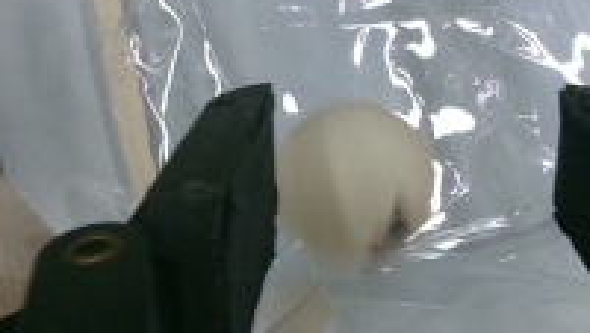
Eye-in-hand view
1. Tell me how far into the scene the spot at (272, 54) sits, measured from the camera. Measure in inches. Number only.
10.6
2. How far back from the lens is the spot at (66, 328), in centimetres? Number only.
6.1
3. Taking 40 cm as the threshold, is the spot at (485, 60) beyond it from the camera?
No
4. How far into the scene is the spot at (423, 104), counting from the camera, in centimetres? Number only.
27.5
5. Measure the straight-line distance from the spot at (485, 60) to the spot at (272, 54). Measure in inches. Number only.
3.8
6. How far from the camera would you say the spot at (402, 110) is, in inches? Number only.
10.7
